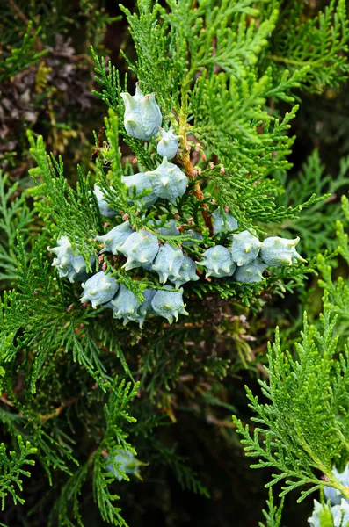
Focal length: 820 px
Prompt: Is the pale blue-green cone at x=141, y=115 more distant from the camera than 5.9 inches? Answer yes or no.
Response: Yes

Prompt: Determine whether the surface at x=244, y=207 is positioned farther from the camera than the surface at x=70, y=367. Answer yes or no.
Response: No

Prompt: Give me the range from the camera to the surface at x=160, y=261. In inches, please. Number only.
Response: 11.5

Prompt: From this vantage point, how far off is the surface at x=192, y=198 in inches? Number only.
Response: 12.2

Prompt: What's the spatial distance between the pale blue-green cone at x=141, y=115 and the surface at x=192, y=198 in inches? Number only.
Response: 1.6

